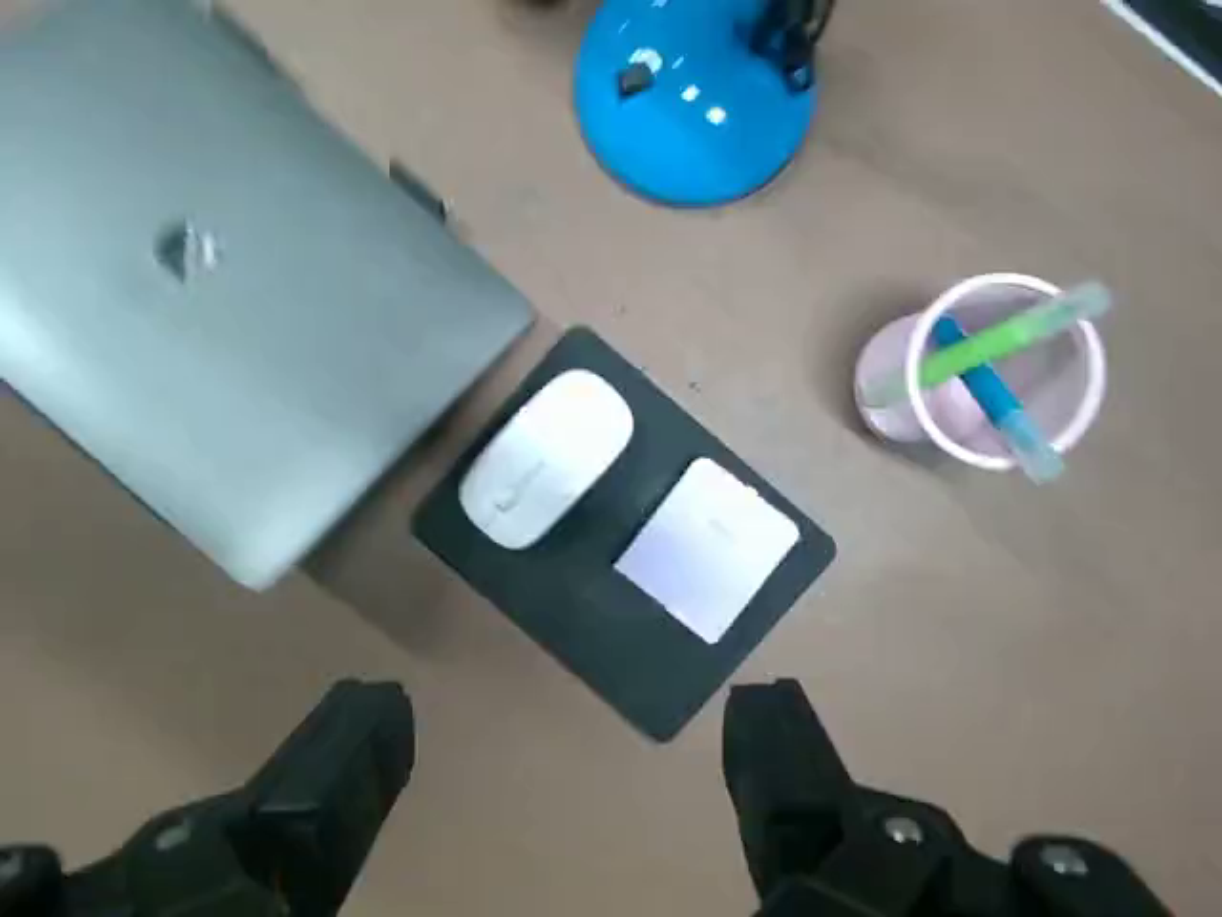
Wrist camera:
(1) Could you estimate how far the laptop is from the camera? (in cm) Digits only.
Solution: 35.6
(2) Could you estimate how far the phone is from the camera? (in cm) Digits only.
Solution: 40.8
(3) Could you estimate how far the pink cup is from the camera? (in cm) Digits only.
Solution: 35.1
(4) Could you estimate how far the mouse is from the camera? (in cm) Digits only.
Solution: 39.4
(5) Could you estimate how far the blue lamp is from the camera? (in cm) Digits only.
Solution: 39.7
